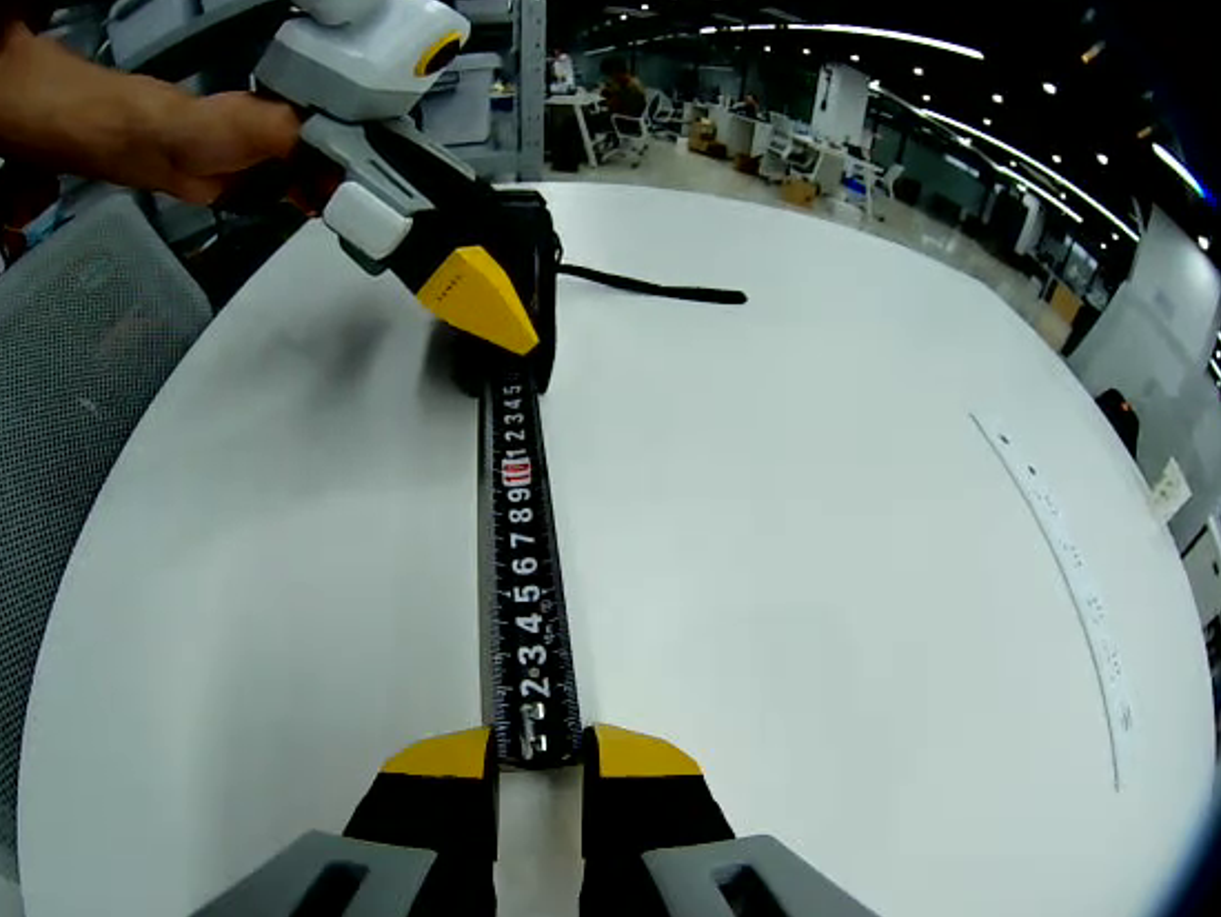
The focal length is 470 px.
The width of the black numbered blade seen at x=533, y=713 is 0.9 inches.
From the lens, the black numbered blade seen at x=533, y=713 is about 4.4 inches away.
